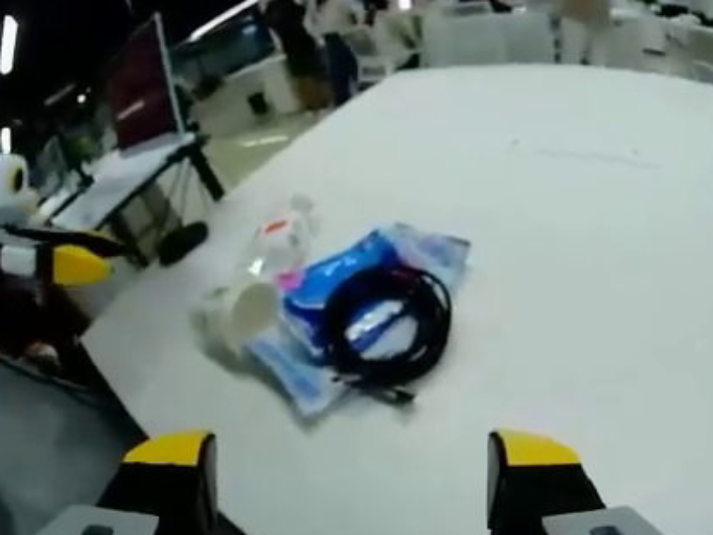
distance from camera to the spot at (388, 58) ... 258.4 cm
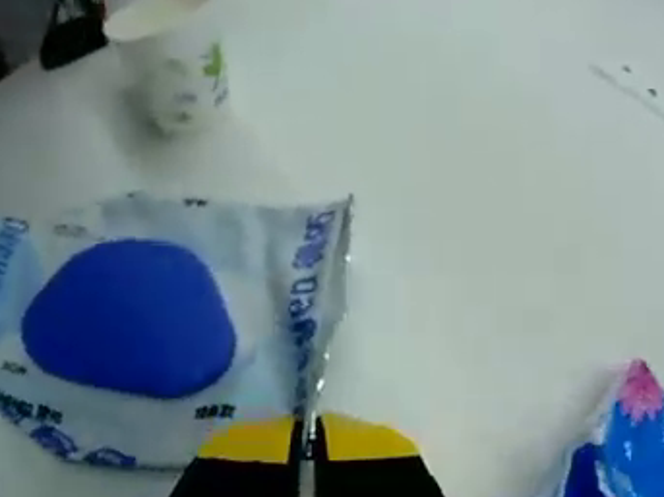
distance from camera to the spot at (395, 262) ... 18.1 cm
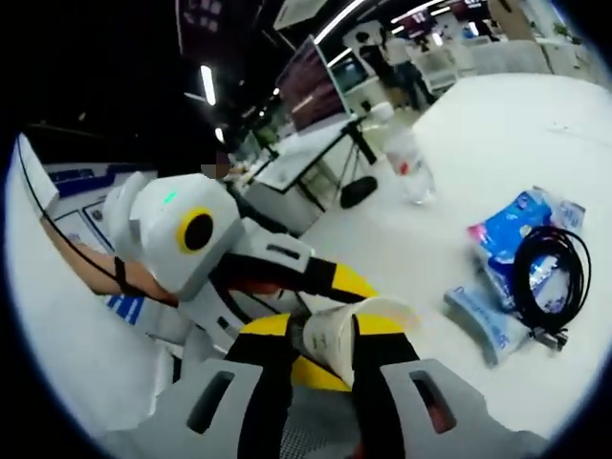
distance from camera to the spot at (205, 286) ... 11.9 cm
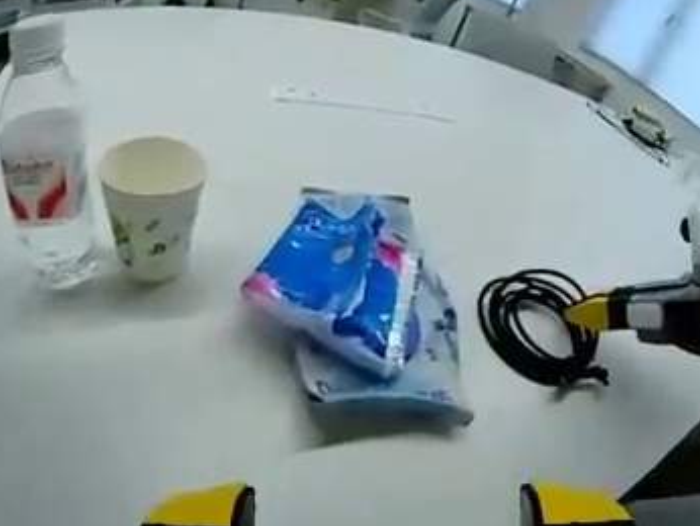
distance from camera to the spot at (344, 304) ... 25.8 cm
